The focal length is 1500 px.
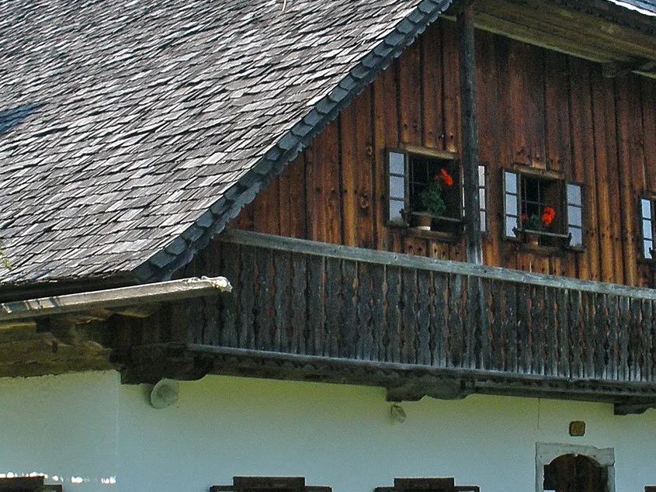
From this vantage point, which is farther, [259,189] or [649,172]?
[649,172]

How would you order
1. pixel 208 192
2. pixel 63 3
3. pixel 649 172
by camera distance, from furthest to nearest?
pixel 63 3, pixel 649 172, pixel 208 192

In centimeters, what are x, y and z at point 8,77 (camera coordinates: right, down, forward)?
(-348, -183, 1626)

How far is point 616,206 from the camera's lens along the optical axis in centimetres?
1409

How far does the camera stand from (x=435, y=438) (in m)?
12.6

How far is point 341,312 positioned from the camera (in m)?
11.0

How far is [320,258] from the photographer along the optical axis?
11.0 meters

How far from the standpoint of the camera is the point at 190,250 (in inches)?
372

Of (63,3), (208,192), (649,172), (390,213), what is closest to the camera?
(208,192)

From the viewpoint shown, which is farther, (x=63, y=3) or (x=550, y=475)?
(x=63, y=3)

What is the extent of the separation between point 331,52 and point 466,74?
64.0 inches

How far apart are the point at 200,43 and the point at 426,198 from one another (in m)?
2.63

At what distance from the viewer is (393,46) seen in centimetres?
1104

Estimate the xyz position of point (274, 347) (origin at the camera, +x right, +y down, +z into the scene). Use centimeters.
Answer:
(-38, 71, 1053)

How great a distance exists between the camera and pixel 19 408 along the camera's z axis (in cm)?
1121

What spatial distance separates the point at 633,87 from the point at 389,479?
485cm

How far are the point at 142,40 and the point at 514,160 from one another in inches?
154

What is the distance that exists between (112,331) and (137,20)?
6.04 metres

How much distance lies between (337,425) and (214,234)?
8.99 ft

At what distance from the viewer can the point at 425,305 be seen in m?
11.6

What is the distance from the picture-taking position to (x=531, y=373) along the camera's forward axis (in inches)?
485

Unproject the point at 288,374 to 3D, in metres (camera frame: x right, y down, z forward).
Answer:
(-0.29, 0.94, 10.98)
